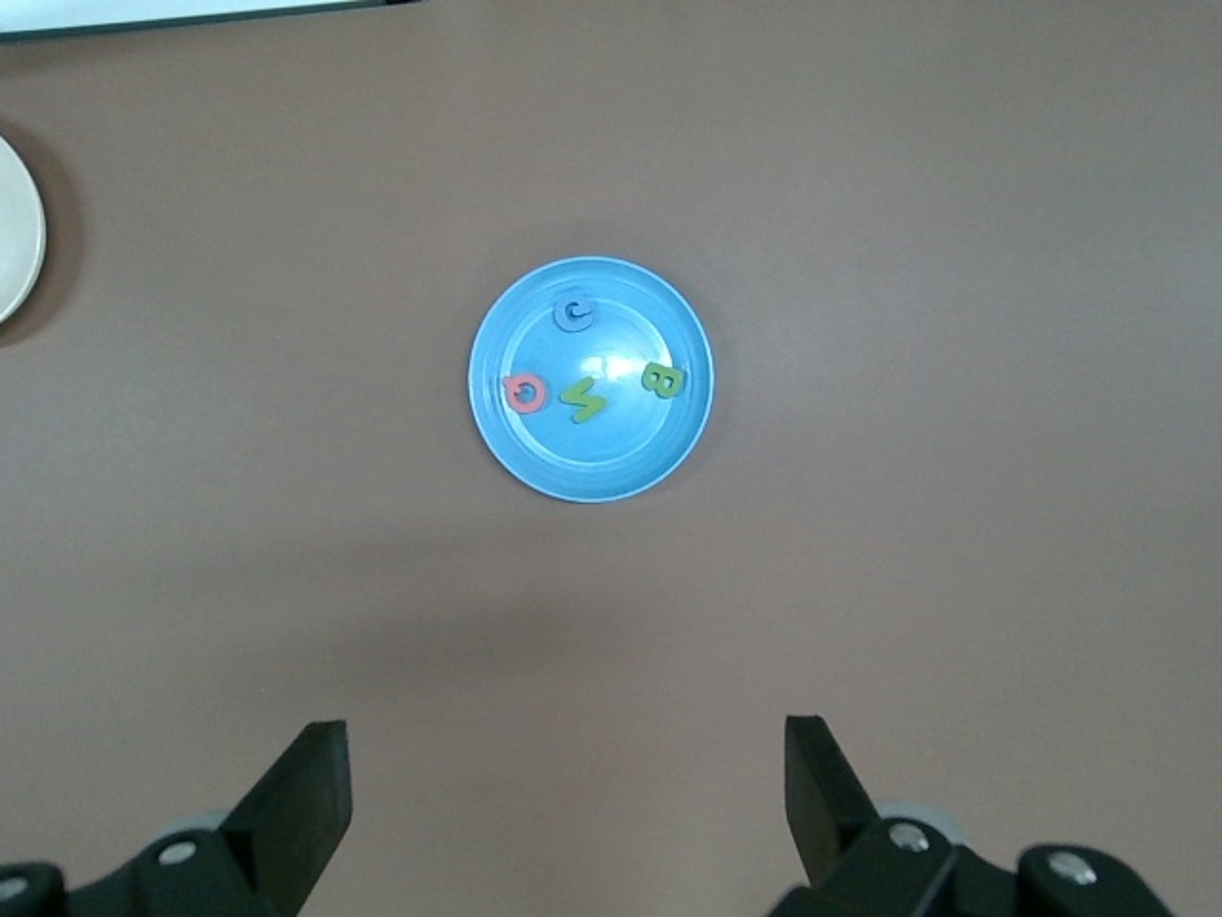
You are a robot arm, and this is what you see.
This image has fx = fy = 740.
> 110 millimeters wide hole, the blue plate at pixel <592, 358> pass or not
no
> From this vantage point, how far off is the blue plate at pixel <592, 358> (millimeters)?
617
